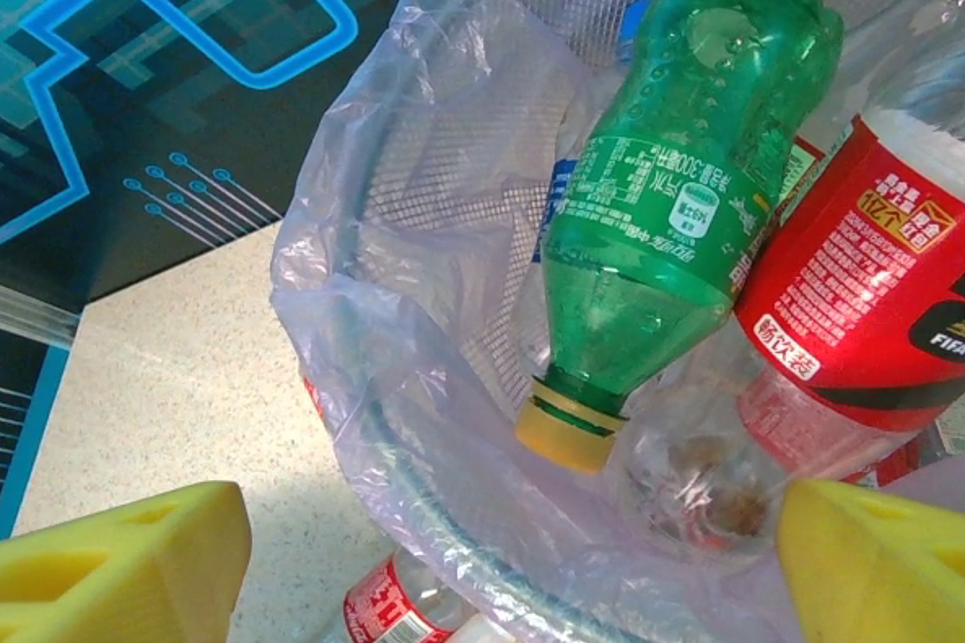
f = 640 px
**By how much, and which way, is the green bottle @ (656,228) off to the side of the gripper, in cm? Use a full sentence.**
Compared with the fingertips, the green bottle @ (656,228) sits off to the side by 4.0 cm to the right.

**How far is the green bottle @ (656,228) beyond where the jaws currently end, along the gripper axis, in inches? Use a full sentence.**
Looking down the gripper's axis, the fingertips are behind the green bottle @ (656,228) by 3.7 in.

